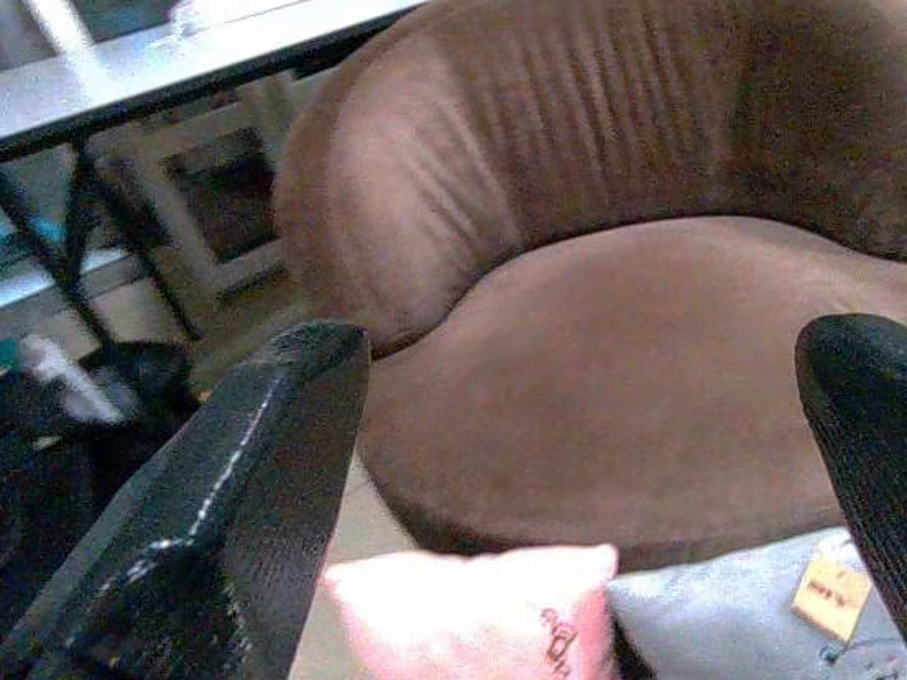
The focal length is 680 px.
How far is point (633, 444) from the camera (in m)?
0.642
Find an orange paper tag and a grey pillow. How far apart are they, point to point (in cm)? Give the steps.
Orange paper tag: pixel (833, 590), depth ≈ 49.5 cm
Grey pillow: pixel (713, 621), depth ≈ 51.5 cm
Difference across the image ≈ 8.9 cm
Depth difference = 51.5 - 49.5 = 2.0 cm
Straight-line distance = √(difference across the image² + depth difference²) = √(8.9² + 2.0²) = 9.1 cm
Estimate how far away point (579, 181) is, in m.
0.965
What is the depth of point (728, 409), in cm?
64.7
